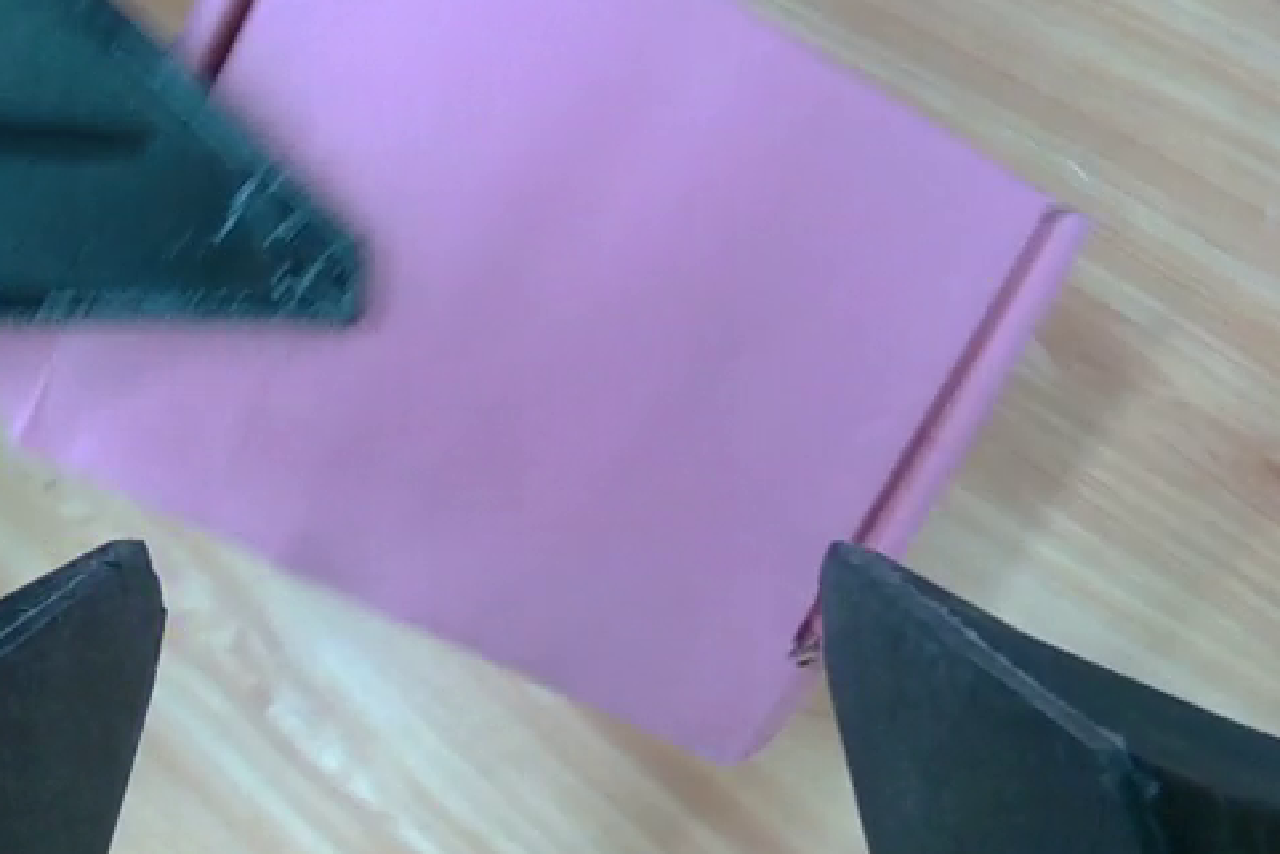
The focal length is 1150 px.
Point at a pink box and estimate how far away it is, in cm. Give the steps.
Pixel: (717, 280)
Endpoints: (282, 159), (917, 523)
Size in pixels = √((917 - 282)² + (523 - 159)²) = 732 px
Actual size ≈ 11.3 cm
Depth = focal length × actual size / size in pixels = 1150 × 11.3 / 732 = 17.8 cm
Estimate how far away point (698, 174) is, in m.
0.167
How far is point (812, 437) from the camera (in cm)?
17.7
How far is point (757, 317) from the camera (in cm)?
17.2
